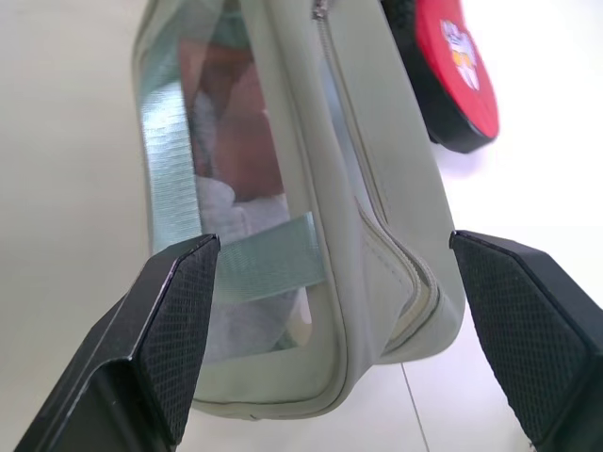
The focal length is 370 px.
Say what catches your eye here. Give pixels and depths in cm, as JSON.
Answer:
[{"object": "pouch", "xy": [312, 217], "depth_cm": 11.4}]

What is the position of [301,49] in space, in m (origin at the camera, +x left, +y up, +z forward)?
(-0.002, 0.060, 0.126)

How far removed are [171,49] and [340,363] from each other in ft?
0.52

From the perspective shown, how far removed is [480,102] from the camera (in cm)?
44.8

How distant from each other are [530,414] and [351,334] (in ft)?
0.16

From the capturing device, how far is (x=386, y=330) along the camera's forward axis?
11.8 centimetres

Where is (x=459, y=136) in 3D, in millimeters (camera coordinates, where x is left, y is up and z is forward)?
(-191, 105, 433)

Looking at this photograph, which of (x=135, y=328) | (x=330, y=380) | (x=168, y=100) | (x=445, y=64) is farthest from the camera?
(x=445, y=64)

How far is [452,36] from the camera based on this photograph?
43.1 centimetres

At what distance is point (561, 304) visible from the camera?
0.207 feet

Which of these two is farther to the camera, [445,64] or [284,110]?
[445,64]

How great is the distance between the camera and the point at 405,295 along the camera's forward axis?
13.0cm

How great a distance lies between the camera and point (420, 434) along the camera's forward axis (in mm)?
314

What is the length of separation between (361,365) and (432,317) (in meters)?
0.05

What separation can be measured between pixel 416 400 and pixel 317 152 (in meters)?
0.28

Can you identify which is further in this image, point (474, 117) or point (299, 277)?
point (474, 117)

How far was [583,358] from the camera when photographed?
57 millimetres

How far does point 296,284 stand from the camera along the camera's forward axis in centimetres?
11.5
